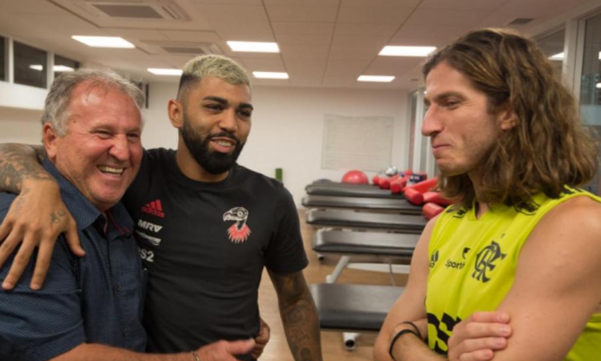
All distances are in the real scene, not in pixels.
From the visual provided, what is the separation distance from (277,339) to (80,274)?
2.75 metres

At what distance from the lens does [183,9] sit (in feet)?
15.1

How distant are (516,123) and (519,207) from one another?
0.62 feet

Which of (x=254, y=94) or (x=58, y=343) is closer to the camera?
(x=58, y=343)

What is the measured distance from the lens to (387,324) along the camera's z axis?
1.38 metres

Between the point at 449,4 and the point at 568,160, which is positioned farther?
the point at 449,4

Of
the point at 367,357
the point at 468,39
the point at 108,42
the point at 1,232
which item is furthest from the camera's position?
the point at 108,42

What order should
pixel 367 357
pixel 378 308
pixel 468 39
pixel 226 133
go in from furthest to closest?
pixel 367 357, pixel 378 308, pixel 226 133, pixel 468 39

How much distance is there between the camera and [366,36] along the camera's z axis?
5.47 meters

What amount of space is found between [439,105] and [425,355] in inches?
23.3

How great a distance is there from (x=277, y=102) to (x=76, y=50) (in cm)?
489

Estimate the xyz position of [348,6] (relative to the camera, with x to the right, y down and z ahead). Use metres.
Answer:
(0.42, -1.53, 4.28)

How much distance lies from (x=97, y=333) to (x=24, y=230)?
32 centimetres

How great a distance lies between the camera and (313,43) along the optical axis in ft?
19.7

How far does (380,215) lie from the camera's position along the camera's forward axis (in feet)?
17.2

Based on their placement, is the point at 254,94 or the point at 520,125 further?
the point at 254,94

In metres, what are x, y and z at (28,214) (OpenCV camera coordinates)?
(-0.59, 0.07, 1.02)

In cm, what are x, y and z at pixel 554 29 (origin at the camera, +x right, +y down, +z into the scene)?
(248, -147, 481)

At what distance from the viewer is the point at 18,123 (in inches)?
292

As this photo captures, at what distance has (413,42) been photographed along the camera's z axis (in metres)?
5.71

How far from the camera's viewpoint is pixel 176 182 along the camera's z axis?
1.58 m

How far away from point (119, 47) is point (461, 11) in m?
4.67

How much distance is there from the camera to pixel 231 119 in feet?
5.15
